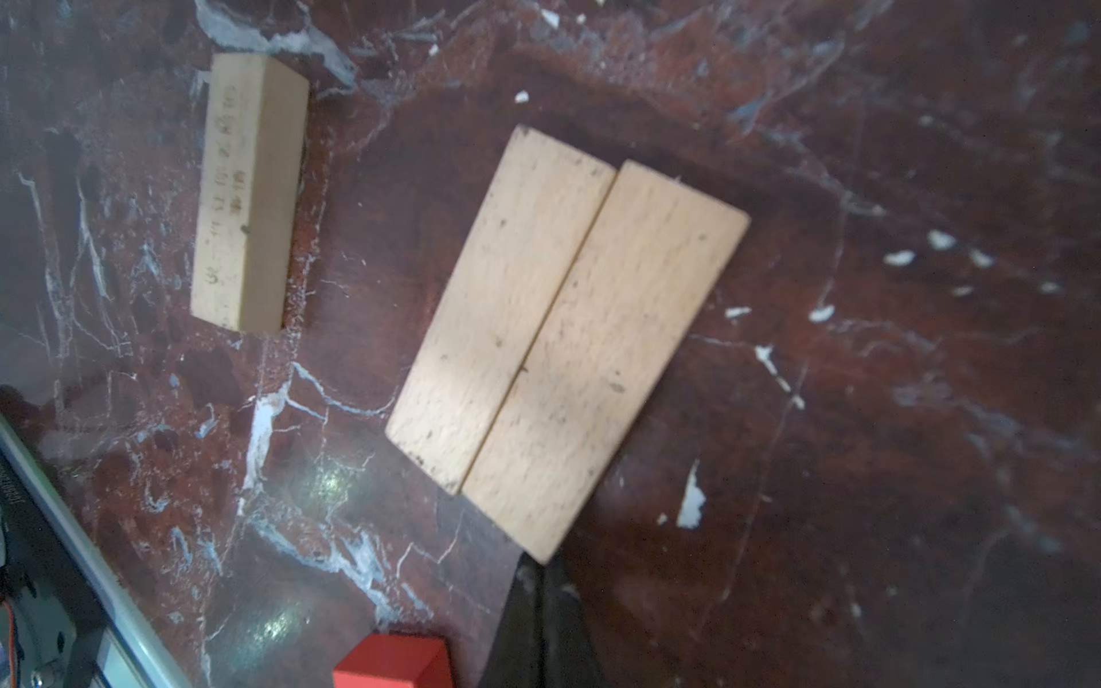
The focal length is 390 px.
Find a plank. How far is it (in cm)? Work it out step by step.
Location: (663, 239)
Opposite edges: (494, 521), (690, 188)
Size in the image = √((690 - 494)² + (521 - 188)²) = 386 px
Actual size ≈ 7.4 cm
Distance from the camera = focal length · actual size / size in the image = 390 · 7.4 / 386 = 7.5 cm
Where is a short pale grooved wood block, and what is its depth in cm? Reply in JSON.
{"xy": [258, 94], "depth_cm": 11.1}
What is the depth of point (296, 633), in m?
0.135
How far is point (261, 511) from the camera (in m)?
0.140
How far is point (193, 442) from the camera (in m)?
0.154
